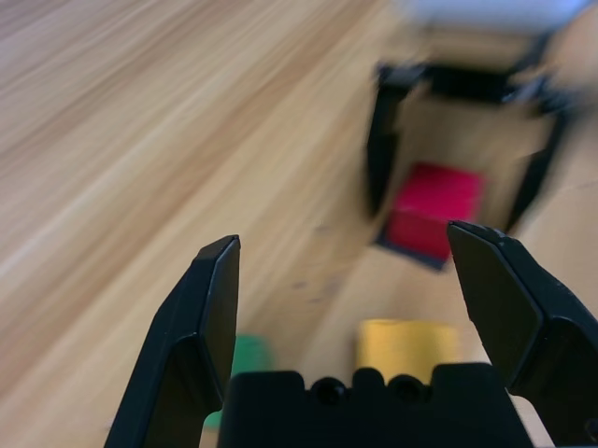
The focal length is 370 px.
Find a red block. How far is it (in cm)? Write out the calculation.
Location: (436, 195)
Opposite edges: (423, 254), (445, 167)
Size in the image = √((445 - 423)² + (254 - 167)²) = 90 px
Physical size ≈ 5.7 cm
Distance = focal length × physical size / size in the image = 370 × 5.7 / 90 = 23.4 cm
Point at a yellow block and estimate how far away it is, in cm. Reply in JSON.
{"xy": [418, 340], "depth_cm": 17.0}
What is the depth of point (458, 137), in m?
0.289
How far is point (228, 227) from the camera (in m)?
0.267
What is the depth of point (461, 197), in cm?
21.9
